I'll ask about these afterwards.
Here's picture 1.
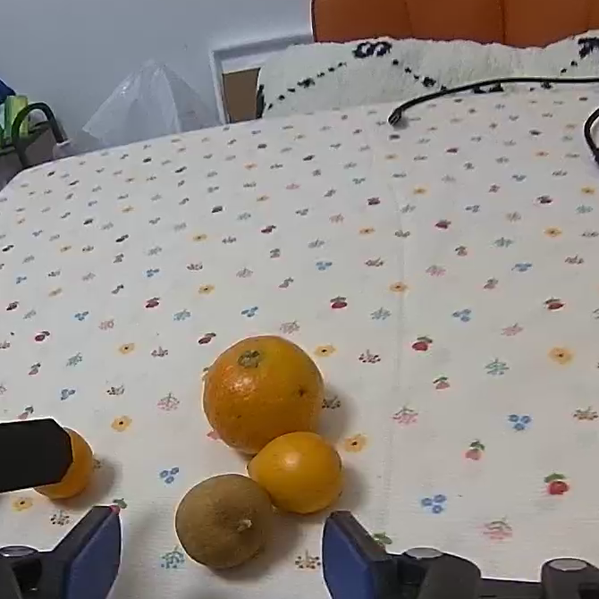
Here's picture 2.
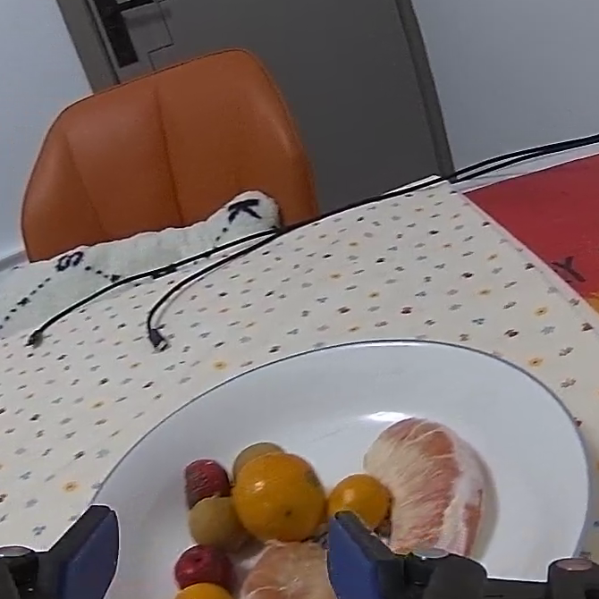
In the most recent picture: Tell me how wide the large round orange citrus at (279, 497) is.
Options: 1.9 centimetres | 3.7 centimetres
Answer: 3.7 centimetres
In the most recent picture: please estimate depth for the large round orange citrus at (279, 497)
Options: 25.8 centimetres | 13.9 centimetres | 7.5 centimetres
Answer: 25.8 centimetres
